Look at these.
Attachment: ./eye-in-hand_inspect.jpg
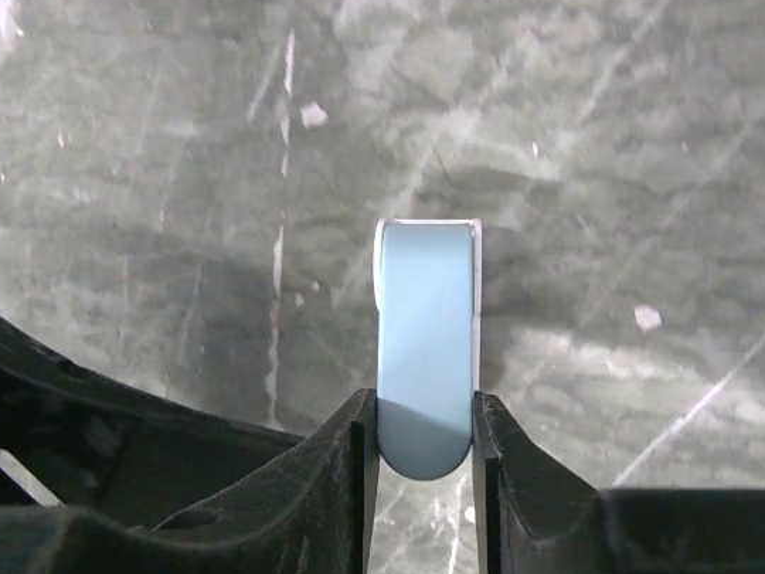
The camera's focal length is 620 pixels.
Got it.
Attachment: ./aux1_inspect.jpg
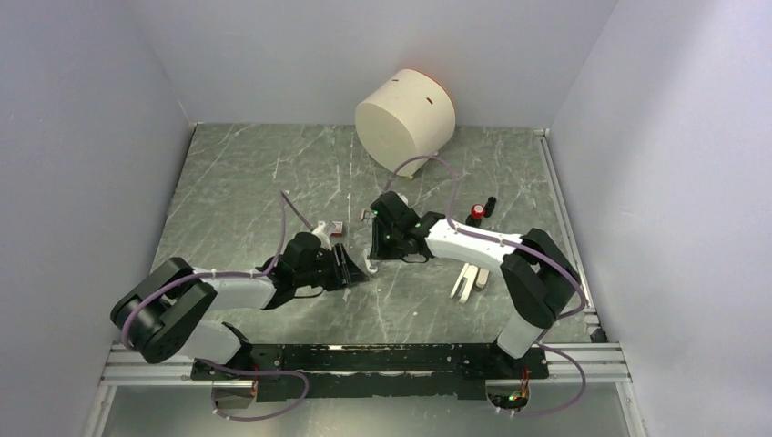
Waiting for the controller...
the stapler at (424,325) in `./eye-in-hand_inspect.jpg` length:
0.059 meters
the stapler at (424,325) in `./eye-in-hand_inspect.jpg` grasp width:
0.022 meters
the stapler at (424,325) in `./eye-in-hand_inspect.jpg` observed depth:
0.137 meters
